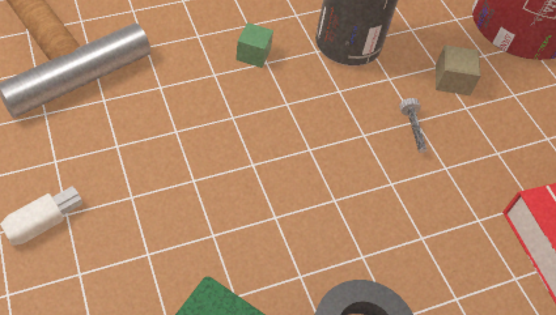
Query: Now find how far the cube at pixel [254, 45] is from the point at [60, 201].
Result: About 18.1 centimetres apart.
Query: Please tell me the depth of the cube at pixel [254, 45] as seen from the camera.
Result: About 48.4 centimetres.
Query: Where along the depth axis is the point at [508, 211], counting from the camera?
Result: 44.7 centimetres, roughly.
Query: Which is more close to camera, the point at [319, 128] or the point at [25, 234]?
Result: The point at [25, 234] is the nearer one.
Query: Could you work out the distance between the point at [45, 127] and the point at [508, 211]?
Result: approx 31.9 centimetres
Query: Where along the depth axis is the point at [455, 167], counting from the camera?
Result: It's roughly 46.8 centimetres from the lens.
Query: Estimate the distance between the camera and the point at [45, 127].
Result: Around 45.0 centimetres.
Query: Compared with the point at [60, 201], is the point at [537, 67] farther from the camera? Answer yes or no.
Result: Yes.
